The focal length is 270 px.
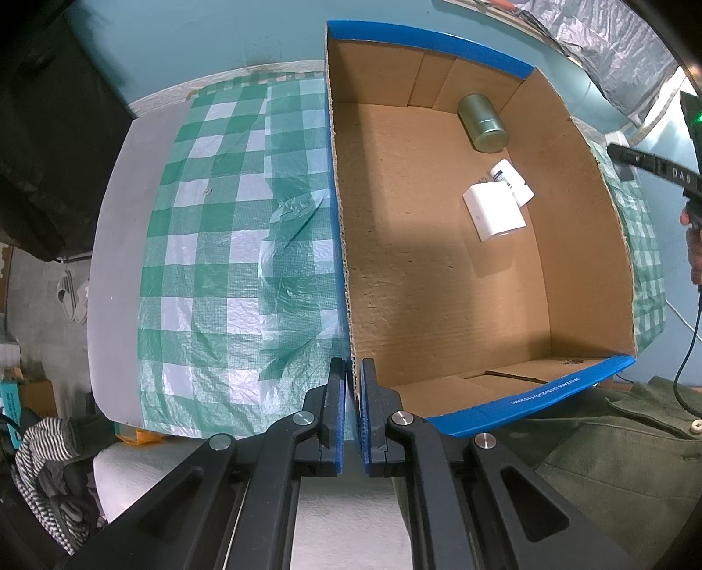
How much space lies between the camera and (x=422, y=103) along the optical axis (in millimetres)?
245

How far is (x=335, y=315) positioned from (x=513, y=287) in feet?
0.573

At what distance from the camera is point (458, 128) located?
0.252m

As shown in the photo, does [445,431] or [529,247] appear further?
[529,247]

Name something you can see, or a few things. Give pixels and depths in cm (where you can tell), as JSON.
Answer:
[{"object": "white square block", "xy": [494, 213], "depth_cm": 20.9}, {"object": "cardboard box", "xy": [438, 280], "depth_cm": 22.4}, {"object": "small white bottle", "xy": [514, 180], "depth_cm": 22.4}, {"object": "green tin can", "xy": [483, 122], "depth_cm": 21.8}, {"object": "bench", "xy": [112, 262]}]

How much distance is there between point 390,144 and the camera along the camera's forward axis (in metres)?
0.240

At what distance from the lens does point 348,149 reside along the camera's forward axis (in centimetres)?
23.6

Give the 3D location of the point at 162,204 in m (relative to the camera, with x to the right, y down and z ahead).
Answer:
(-0.191, -0.093, 0.216)

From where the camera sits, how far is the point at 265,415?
0.198m

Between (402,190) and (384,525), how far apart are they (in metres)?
0.643

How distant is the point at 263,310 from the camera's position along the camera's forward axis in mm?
211

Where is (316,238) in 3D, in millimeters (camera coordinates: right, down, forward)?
(-27, -47, 221)

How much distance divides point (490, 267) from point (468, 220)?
5.0cm

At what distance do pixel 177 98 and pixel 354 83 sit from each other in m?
0.244

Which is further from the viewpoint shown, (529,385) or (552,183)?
(552,183)

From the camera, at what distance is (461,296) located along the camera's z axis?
224mm

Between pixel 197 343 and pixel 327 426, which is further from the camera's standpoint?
pixel 197 343

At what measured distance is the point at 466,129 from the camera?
25.3 centimetres
